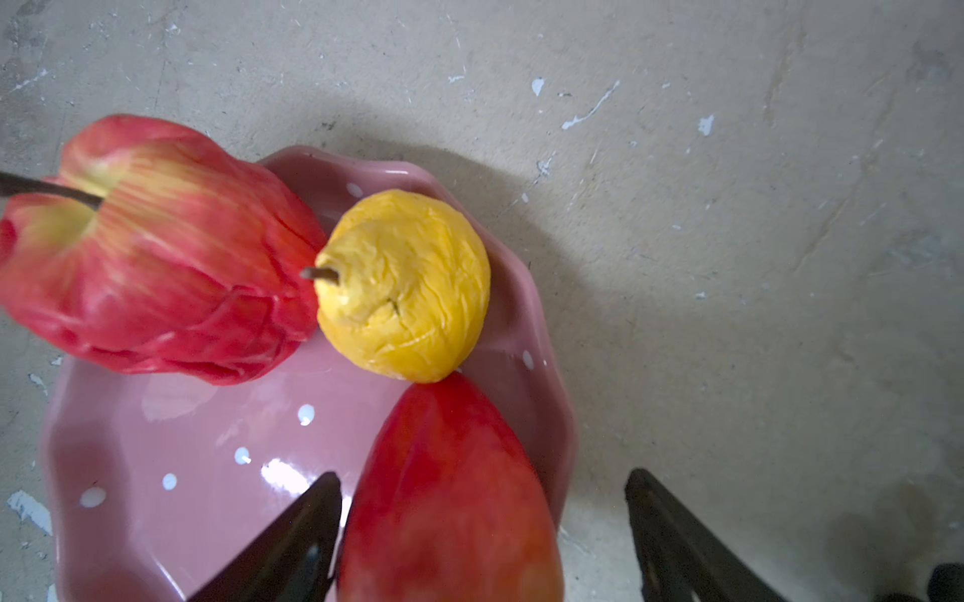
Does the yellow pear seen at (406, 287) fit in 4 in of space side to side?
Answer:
Yes.
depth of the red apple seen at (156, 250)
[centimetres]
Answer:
Close to 7.3 cm.
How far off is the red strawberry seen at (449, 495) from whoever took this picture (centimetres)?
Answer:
Maybe 8.0 cm.
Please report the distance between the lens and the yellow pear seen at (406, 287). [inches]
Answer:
Close to 3.2 in.
